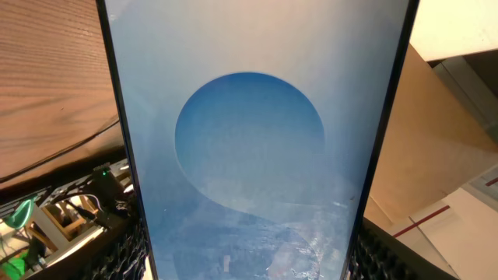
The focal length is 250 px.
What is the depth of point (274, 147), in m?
0.079
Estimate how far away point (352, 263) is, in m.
0.091
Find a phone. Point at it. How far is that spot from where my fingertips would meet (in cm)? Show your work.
Where the fingertips would meet: at (248, 229), depth ~ 9.5 cm
Phone: at (254, 80), depth ~ 7.2 cm
Ahead = object depth - fingertip depth = 7.2 - 9.5 = -2.3 cm
Right of the fingertips ~ 0.2 cm
Down from the fingertips ~ -5.1 cm
Straight-line distance = sqrt(ahead**2 + right**2 + down**2) = sqrt((-2.3)**2 + 0.2**2 + (-5.1)**2) = 5.6 cm
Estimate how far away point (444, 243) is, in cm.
189.9
